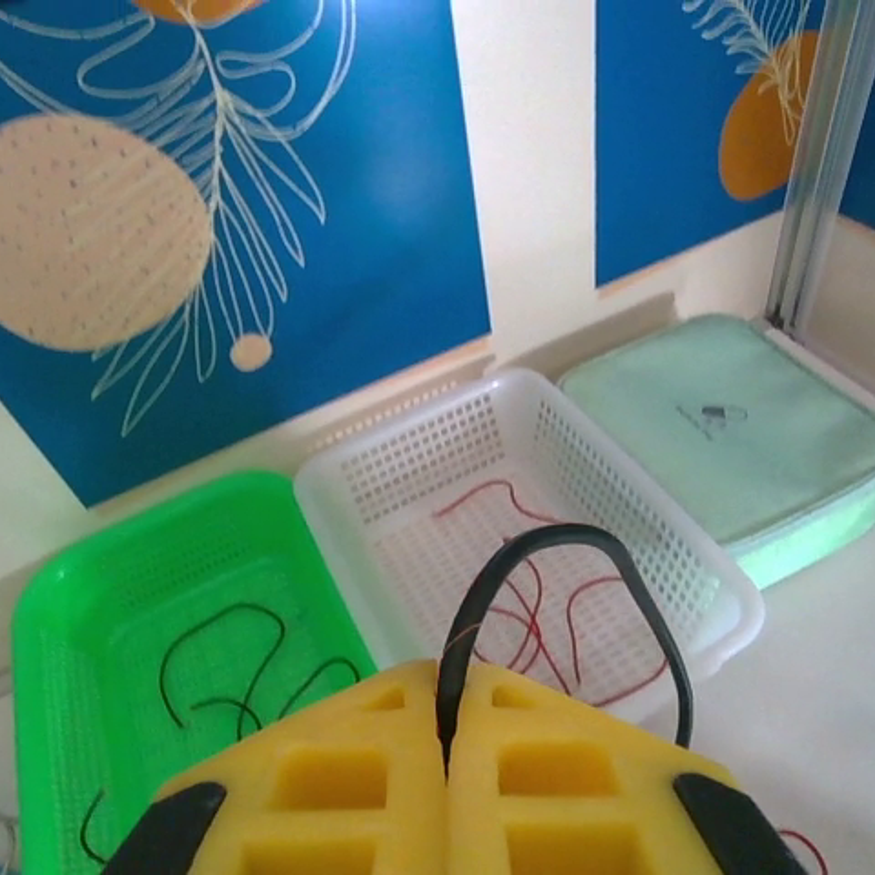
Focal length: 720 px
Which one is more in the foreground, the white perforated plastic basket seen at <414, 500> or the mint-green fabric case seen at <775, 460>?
Should be the mint-green fabric case.
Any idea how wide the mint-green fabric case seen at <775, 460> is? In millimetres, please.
That'd be about 262 mm.
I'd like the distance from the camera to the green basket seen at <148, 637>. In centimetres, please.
Roughly 67.8 cm from the viewpoint.
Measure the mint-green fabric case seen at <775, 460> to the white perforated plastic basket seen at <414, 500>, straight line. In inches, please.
Straight line: 13.4 in.
